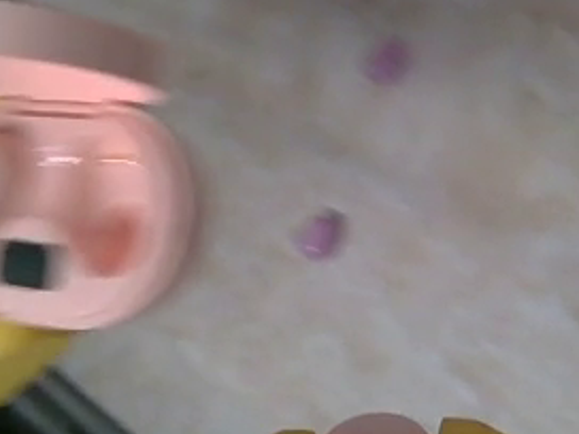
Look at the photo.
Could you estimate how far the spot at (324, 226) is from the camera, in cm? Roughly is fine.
40 centimeters
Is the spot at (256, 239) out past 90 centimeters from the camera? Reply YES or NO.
NO
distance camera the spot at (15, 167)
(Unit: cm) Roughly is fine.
15 centimeters
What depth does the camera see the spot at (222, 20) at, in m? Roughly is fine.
0.48 meters
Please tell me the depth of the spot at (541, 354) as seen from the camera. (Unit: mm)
334 millimeters
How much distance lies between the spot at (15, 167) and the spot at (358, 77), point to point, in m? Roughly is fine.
0.28 meters
